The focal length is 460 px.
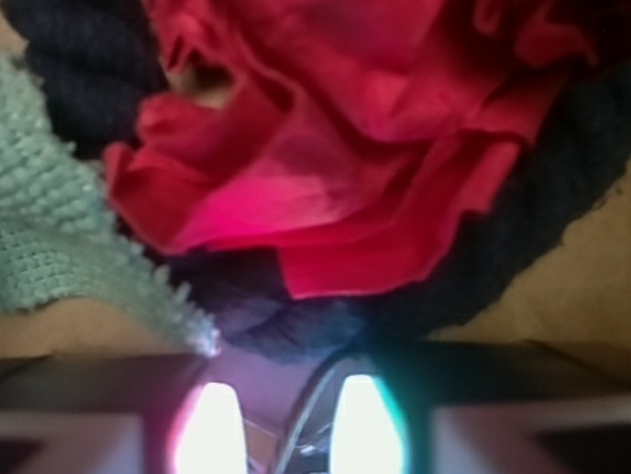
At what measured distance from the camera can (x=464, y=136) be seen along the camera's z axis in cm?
4.3

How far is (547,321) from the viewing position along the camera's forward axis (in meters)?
0.08

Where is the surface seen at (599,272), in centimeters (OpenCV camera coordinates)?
(4.8, 0.6, 8.0)

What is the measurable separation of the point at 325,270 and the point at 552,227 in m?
0.03

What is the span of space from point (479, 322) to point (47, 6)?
7.6 cm

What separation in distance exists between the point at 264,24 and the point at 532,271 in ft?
0.21

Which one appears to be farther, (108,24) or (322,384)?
(322,384)

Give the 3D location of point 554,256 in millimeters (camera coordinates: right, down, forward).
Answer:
(40, 3, 78)

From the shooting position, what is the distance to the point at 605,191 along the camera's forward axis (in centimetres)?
6.3

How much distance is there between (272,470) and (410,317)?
36 millimetres

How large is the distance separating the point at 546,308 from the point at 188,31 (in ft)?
0.23

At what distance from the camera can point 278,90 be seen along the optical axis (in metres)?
0.03

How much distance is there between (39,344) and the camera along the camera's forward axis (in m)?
0.07

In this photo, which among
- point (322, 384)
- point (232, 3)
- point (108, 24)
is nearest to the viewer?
point (232, 3)

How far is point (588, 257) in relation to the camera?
7.9cm

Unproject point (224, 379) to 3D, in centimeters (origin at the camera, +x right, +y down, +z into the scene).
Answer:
(-1.4, 2.2, 7.0)

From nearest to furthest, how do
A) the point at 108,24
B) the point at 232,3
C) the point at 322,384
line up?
the point at 232,3 → the point at 108,24 → the point at 322,384

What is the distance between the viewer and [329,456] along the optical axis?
0.235ft

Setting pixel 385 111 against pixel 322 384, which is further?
pixel 322 384

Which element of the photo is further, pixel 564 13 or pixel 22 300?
pixel 22 300

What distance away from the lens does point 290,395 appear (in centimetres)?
7.2

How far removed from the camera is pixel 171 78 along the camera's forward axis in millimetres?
60

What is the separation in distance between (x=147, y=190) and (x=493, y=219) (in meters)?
0.04
